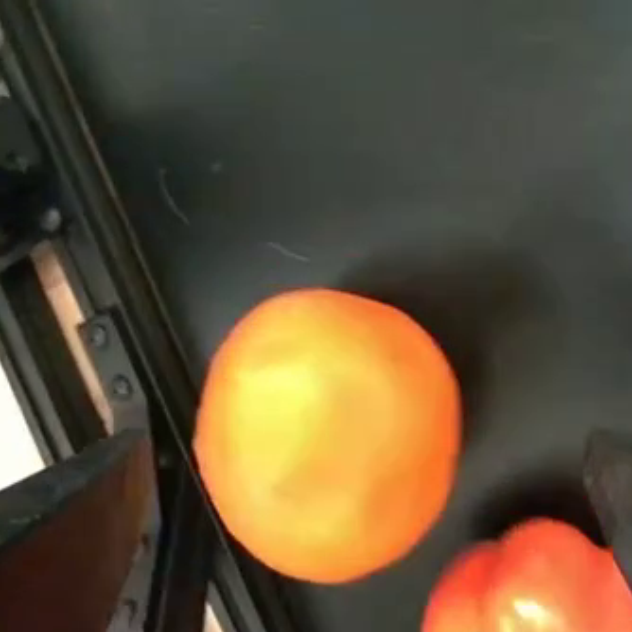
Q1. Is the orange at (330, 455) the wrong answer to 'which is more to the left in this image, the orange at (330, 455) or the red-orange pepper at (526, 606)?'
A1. No.

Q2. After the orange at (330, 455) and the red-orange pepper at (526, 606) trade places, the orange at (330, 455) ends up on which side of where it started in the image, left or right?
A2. Right.

